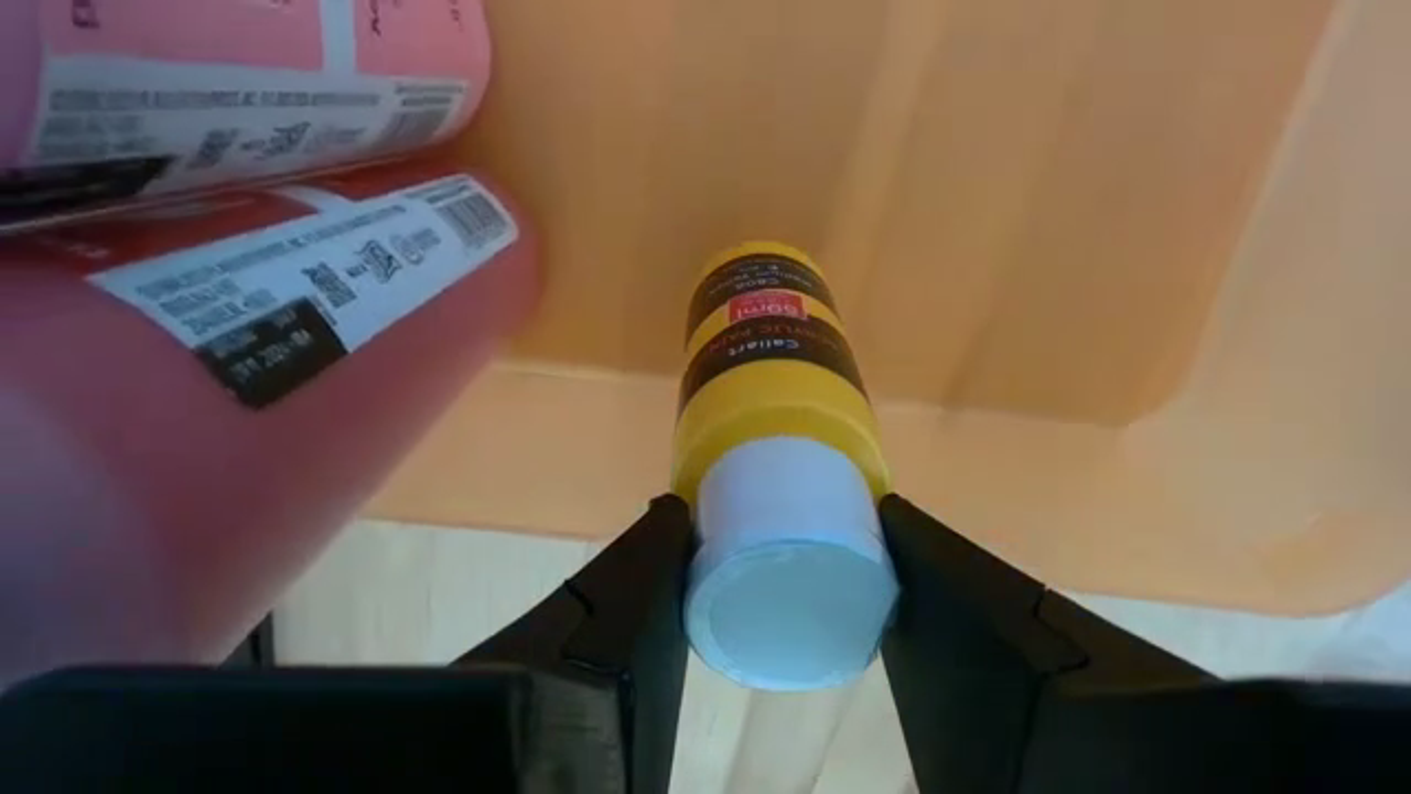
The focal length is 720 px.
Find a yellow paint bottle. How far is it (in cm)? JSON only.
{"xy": [781, 481], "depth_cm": 9.3}
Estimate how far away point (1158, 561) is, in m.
0.21
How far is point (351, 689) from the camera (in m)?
0.04
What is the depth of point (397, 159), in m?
0.15
